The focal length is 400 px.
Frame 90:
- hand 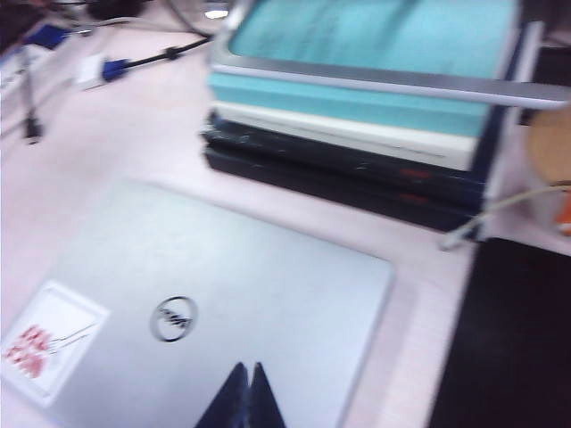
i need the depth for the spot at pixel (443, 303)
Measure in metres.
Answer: 0.330
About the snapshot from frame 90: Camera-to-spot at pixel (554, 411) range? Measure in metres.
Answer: 0.273
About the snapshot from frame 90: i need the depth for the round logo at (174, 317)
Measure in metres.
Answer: 0.362
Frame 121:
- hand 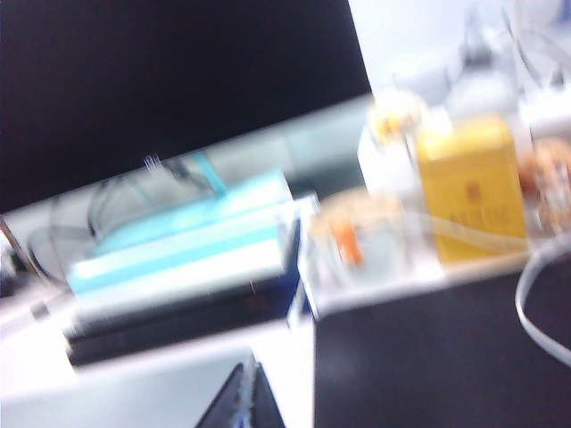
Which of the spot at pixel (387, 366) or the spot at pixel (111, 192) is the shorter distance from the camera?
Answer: spot at pixel (387, 366)
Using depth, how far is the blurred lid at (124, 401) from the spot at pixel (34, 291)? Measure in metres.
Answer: 0.509
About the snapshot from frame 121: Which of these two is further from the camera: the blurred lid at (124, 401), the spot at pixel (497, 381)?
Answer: blurred lid at (124, 401)
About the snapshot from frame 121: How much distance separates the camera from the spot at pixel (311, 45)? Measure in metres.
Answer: 0.421
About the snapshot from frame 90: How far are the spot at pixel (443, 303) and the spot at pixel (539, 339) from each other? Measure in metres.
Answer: 0.069
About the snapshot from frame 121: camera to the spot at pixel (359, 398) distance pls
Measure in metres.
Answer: 0.309
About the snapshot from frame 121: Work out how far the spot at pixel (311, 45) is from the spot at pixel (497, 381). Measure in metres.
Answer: 0.344
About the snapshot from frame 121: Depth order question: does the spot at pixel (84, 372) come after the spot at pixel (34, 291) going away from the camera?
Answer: No
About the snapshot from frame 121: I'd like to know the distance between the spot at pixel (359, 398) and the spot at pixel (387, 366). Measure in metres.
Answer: 0.037
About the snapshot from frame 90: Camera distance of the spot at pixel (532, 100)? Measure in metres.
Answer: 0.289
